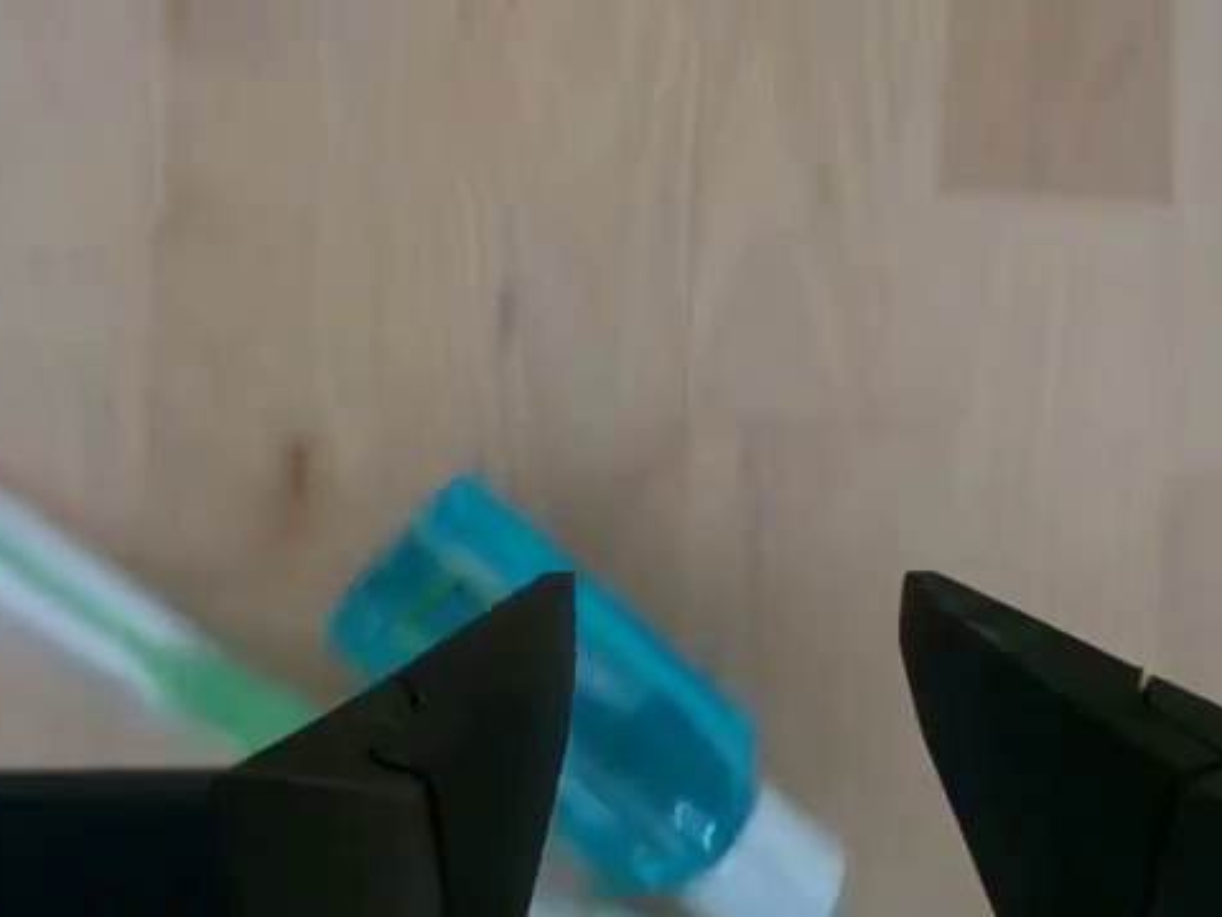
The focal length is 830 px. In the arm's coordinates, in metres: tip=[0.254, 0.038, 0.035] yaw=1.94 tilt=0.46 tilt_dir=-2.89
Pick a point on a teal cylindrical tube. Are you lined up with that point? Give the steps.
Teal cylindrical tube: at (650, 737)
Spot straight below the gripper: (704, 586)
Error right in the image ≈ -0.010 m
Error up in the image ≈ -0.023 m
Image right, in the arm's axes = (cos(yaw), sin(yaw)) = (cos(1.94), sin(1.94)) = (-0.361, 0.933)
Image up, in the arm's axes = (-sin(yaw), cos(yaw)) = (-0.933, -0.361)
Move = error right × image right + error up × image up = -0.010 × (-0.361, 0.933) + (-0.023) × (-0.933, -0.361) = (0.025, -0.001) m
Target = tip + move = (0.254, 0.038) + (0.025, -0.001) = (0.279, 0.037) m
Distance to move = √(0.025² + (-0.001)²) = 0.025 m
Lined up (within 0.02 m)? 0.025 ≥ 0.02, so no
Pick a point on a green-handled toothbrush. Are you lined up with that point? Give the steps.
Green-handled toothbrush: at (70, 599)
Spot straight below the gripper: (704, 586)
Error right in the image ≈ -0.107 m
Error up in the image ≈ -0.002 m
Image right, in the arm's axes = (cos(yaw), sin(yaw)) = (cos(1.94), sin(1.94)) = (-0.361, 0.933)
Image up, in the arm's axes = (-sin(yaw), cos(yaw)) = (-0.933, -0.361)
Move = error right × image right + error up × image up = -0.107 × (-0.361, 0.933) + (-0.002) × (-0.933, -0.361) = (0.040, -0.099) m
Target = tip + move = (0.254, 0.038) + (0.040, -0.099) = (0.294, -0.061) m
Distance to move = √(0.040² + (-0.099)²) = 0.107 m
Lined up (within 0.02 m)? 0.107 ≥ 0.02, so no
